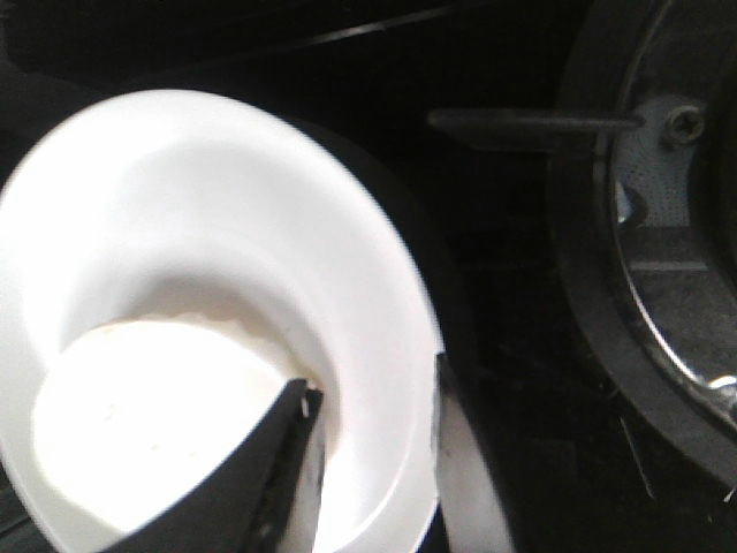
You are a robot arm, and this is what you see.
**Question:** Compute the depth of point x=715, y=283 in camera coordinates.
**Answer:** 14.3 cm

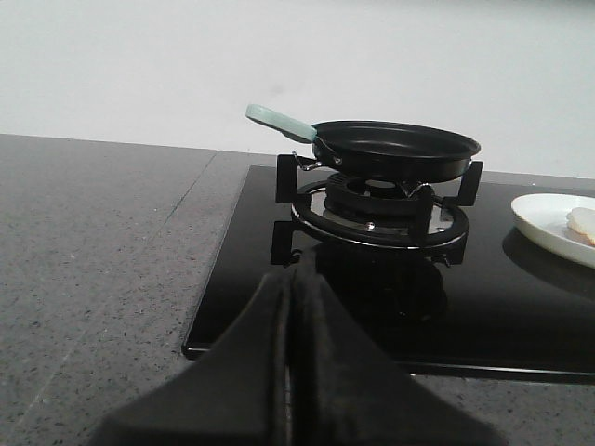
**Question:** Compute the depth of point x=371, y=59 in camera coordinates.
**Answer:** 68.2 cm

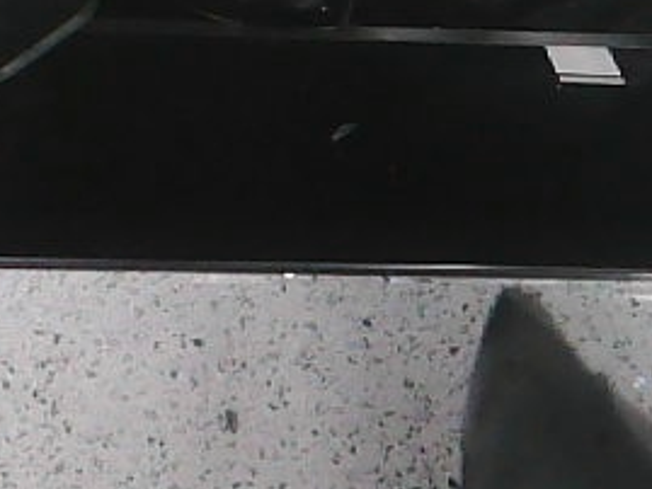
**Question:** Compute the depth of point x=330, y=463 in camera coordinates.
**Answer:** 31.0 cm

